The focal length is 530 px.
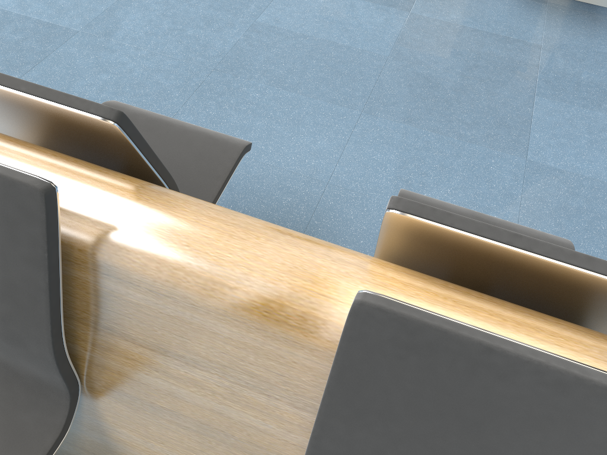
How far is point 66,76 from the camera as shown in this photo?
7.81 ft

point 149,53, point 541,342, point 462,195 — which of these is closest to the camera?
point 541,342

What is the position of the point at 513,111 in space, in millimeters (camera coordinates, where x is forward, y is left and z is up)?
(2458, -980, 542)

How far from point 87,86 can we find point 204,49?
0.59 meters

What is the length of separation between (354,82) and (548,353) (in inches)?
80.0

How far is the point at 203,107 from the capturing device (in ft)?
7.59

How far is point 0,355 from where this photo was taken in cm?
102

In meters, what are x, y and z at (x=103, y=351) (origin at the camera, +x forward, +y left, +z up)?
(1.00, 0.38, -0.24)

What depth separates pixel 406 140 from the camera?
2274 millimetres

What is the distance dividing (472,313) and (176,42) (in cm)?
228

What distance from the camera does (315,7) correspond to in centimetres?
293

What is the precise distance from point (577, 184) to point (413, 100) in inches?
31.4

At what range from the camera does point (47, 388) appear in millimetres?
1044

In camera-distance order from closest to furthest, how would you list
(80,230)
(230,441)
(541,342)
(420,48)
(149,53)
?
(541,342) < (80,230) < (230,441) < (149,53) < (420,48)

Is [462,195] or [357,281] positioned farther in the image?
[462,195]

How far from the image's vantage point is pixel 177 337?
3.01 feet

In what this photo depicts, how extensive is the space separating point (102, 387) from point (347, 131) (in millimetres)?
1554

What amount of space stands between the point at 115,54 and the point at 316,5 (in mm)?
1144

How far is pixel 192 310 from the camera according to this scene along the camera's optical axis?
0.88 meters

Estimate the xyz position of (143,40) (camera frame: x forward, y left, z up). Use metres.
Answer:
(2.61, 0.80, 0.93)

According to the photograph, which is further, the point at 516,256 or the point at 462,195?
the point at 462,195

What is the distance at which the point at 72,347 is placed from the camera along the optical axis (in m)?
1.02

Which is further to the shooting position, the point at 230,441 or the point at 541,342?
the point at 230,441
